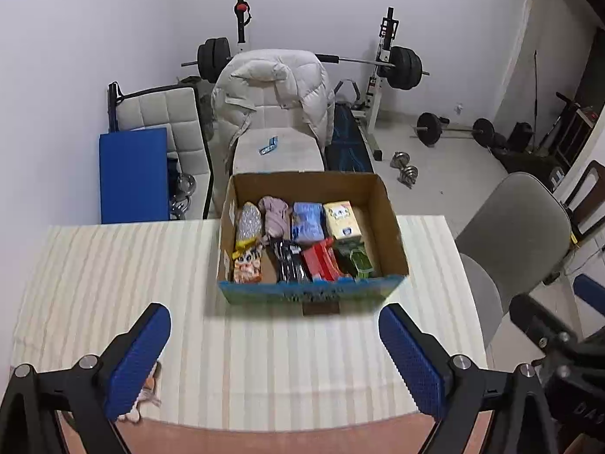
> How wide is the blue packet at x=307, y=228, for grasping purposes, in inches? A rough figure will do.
That'd be about 3 inches.
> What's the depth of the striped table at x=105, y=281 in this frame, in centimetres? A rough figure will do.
Roughly 54 centimetres.
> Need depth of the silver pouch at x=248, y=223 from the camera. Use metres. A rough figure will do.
About 0.58 metres.
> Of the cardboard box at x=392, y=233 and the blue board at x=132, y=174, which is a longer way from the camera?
The blue board is farther.
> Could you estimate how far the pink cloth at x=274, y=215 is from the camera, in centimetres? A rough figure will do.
That's 58 centimetres.
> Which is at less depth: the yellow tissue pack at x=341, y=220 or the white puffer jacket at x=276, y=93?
The yellow tissue pack, I think.
